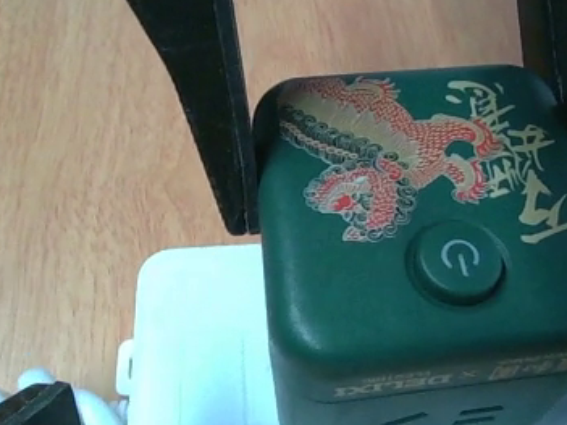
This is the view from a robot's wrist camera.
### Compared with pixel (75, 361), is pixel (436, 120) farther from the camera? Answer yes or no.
No.

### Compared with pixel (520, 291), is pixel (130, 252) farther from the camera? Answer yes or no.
Yes.

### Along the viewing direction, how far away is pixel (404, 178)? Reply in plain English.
I'd say 4.0 inches.

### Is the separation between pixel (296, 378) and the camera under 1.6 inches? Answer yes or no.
No.

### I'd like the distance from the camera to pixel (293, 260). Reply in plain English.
I'd say 3.7 inches.

